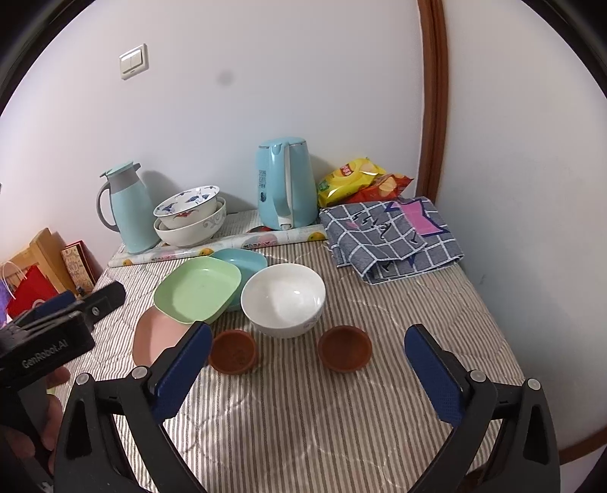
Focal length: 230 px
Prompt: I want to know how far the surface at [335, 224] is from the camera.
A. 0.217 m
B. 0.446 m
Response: B

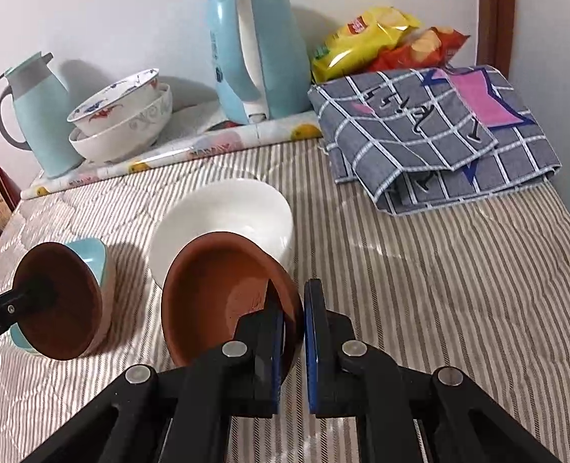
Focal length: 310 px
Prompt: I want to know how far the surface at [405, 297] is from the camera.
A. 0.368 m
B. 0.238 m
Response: B

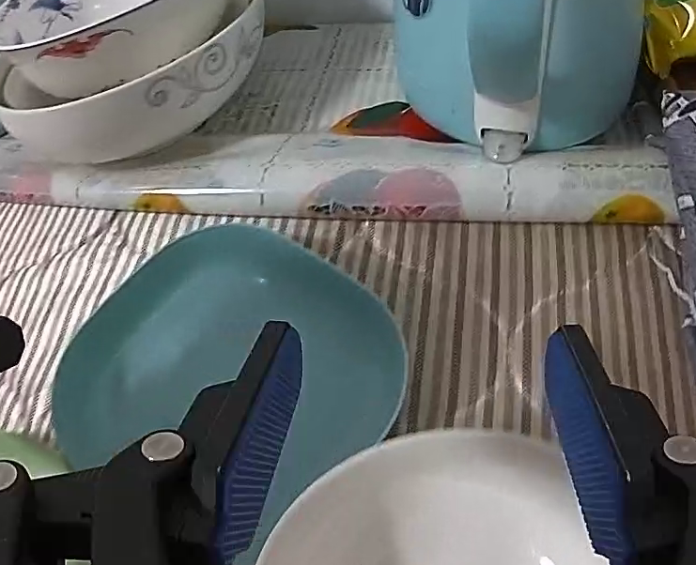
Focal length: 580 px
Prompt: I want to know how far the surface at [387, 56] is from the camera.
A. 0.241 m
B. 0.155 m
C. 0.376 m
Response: C

